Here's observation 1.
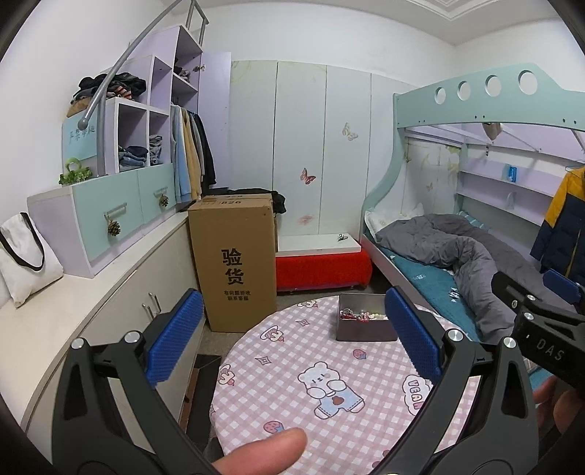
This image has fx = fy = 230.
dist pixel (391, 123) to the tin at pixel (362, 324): 1833 millimeters
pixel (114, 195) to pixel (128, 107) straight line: 394 millimeters
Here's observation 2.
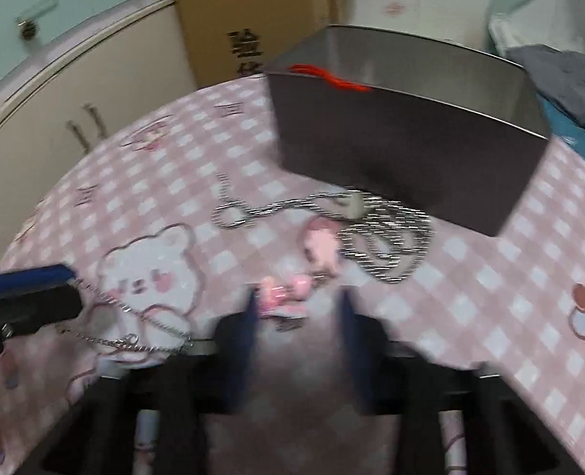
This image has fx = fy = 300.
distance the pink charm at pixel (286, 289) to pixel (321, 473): 85 millimeters
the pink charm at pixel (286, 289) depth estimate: 136 millimeters
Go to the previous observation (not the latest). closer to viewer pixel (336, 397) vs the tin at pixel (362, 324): pixel (336, 397)
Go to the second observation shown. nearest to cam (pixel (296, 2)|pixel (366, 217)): pixel (366, 217)
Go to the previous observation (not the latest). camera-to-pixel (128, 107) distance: 652 millimeters
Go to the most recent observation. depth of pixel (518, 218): 139 millimeters
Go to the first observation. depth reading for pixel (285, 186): 1796 millimeters
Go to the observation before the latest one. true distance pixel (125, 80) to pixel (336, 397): 1234 millimeters
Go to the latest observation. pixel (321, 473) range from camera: 88 millimeters
